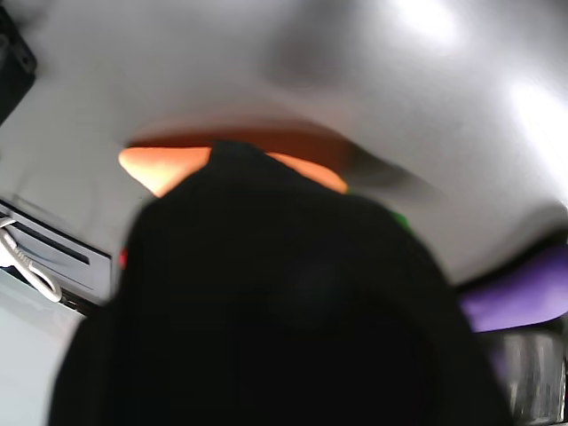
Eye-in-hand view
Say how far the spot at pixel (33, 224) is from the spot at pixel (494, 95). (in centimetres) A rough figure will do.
36
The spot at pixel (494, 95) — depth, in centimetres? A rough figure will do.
12
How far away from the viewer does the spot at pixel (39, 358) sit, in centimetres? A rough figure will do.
41
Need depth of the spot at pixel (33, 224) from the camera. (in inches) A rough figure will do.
12
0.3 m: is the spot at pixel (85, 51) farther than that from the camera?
Nope.
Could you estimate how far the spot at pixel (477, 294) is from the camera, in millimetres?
208
